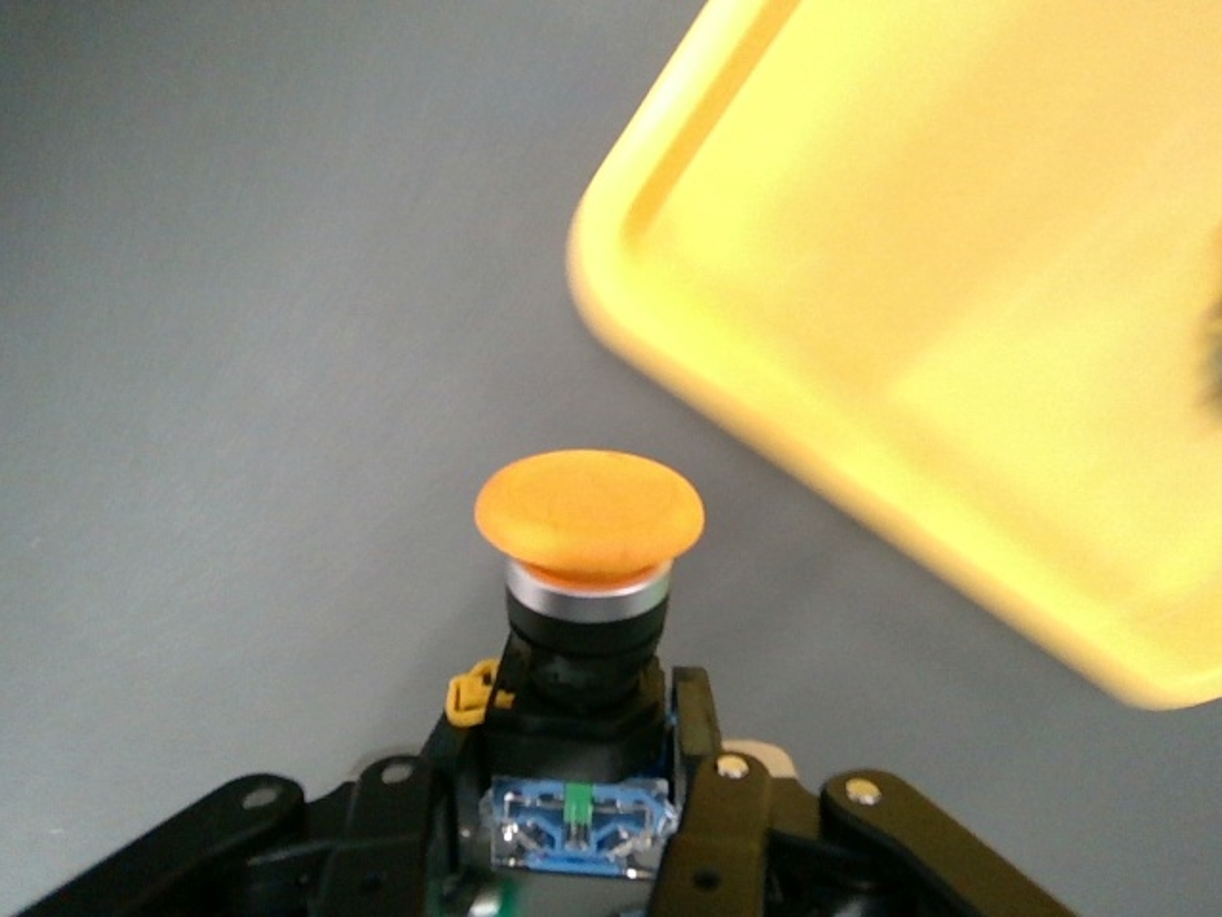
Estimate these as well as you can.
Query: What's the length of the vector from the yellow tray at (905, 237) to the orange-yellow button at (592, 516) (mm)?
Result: 197 millimeters.
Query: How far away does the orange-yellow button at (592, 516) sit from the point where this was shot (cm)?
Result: 12.3 centimeters.
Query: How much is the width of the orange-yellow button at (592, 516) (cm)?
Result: 3.8 centimeters.
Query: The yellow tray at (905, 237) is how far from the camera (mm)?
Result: 262 millimeters.
